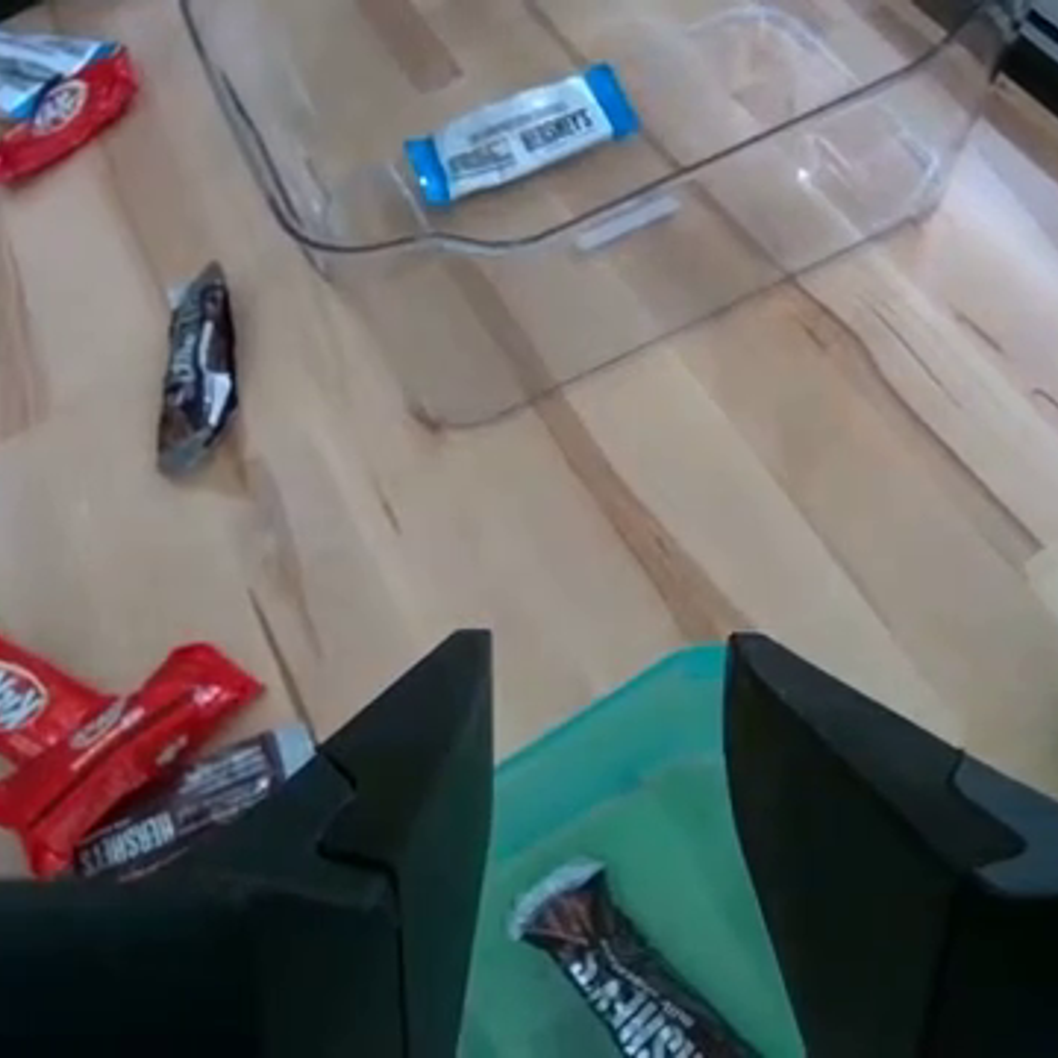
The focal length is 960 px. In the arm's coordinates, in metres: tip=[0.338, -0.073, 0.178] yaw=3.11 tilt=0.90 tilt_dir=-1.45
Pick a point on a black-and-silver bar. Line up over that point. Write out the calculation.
Black-and-silver bar: pixel (612, 985)
Going straight down, the gripper lands at: (698, 912)
Offset right in the picture: about -0.022 m
Offset up in the picture: about -0.020 m
Picture right, in the arm's axes = (cos(yaw), sin(yaw)) = (cos(3.11), sin(3.11)) = (-1.000, 0.032)
Picture up, in the arm's axes = (-sin(yaw), cos(yaw)) = (-0.032, -1.000)
Move = offset right * picture right + offset up * picture up = -0.022 * (-1.000, 0.032) + (-0.020) * (-0.032, -1.000) = (0.023, 0.019) m
Target = tip + move = (0.338, -0.073) + (0.023, 0.019) = (0.361, -0.054) m
Length of the move = sqrt(0.023^2 + 0.019^2) = 0.030 m
Lined up before moving (within 0.02 m)? 0.030 >= 0.02, so no
